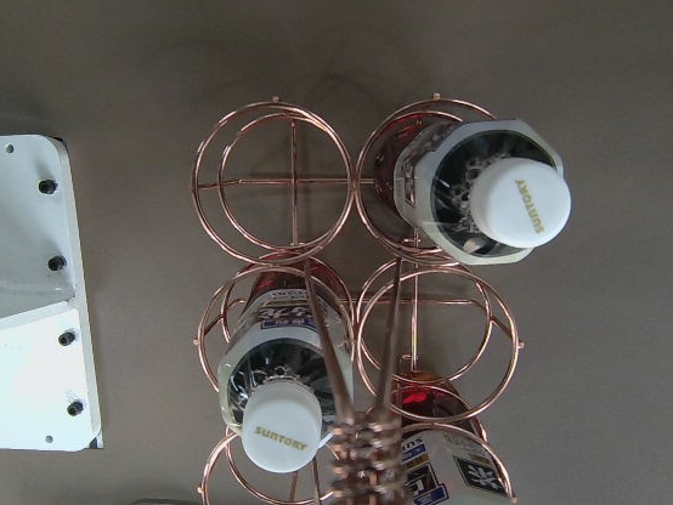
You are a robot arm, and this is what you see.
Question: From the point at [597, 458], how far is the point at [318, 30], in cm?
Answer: 37.4 cm

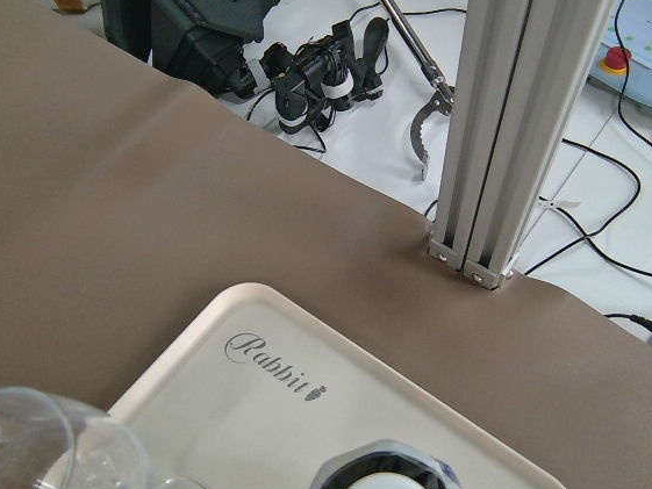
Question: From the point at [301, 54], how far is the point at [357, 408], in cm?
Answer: 40.2 cm

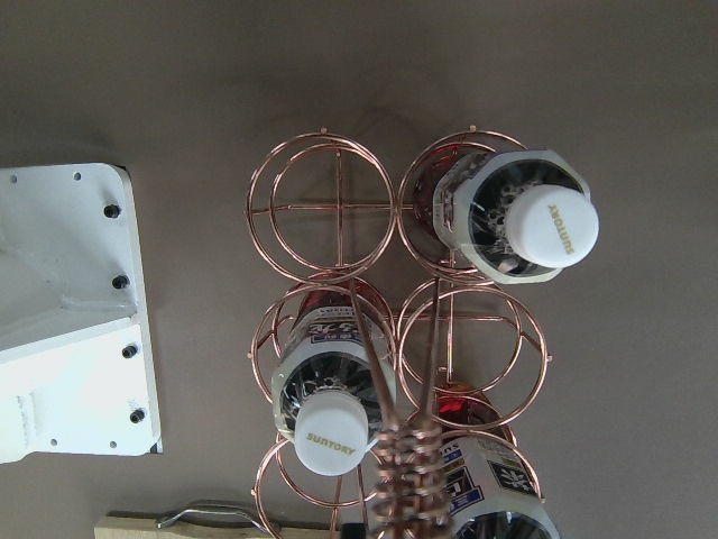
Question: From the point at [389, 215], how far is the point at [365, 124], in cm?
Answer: 7.2 cm

